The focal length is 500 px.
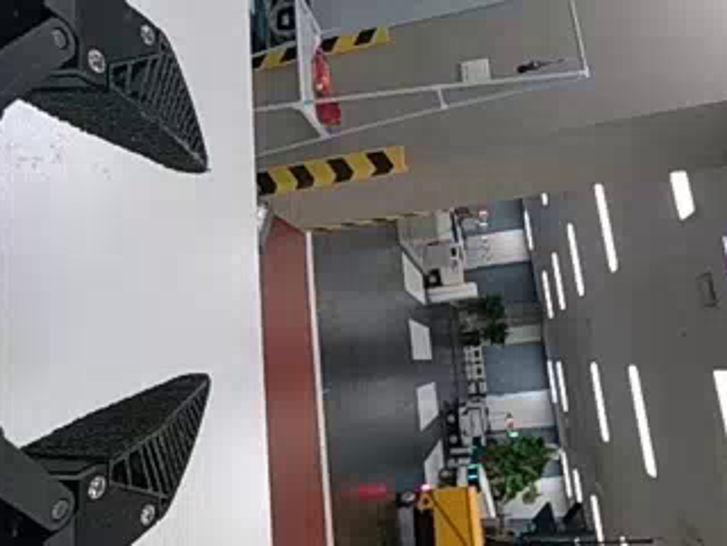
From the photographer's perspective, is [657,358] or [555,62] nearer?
[555,62]

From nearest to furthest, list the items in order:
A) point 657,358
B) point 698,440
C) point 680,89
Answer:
point 680,89 < point 698,440 < point 657,358

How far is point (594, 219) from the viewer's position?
269.99 inches

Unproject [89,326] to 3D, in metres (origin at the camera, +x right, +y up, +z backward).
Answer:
(-0.196, -0.038, -0.365)

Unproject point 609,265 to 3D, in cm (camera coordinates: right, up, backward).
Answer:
(320.1, 10.3, -619.1)

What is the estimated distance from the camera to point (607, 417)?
746.4cm

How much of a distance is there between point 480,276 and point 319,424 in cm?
1045.9

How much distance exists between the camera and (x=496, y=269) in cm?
1276.8

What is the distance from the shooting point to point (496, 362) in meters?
12.511

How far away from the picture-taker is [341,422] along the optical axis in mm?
3416

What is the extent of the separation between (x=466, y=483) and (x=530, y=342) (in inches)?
253.02

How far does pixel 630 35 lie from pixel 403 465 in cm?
443.7

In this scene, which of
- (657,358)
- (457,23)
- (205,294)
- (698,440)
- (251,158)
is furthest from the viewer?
(657,358)

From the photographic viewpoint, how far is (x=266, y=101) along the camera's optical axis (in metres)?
2.428

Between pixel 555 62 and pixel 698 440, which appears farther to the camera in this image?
pixel 698 440

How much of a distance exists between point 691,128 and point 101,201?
2.429 metres

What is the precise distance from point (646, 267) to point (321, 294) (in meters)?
3.498

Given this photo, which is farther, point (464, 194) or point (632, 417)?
point (632, 417)

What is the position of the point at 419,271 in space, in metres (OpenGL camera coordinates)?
(0.987, 0.020, -8.599)

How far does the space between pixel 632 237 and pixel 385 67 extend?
160.04 inches

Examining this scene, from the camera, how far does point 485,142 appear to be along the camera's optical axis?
6.898ft

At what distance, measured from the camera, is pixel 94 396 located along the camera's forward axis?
36.0 cm

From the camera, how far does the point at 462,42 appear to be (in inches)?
87.16
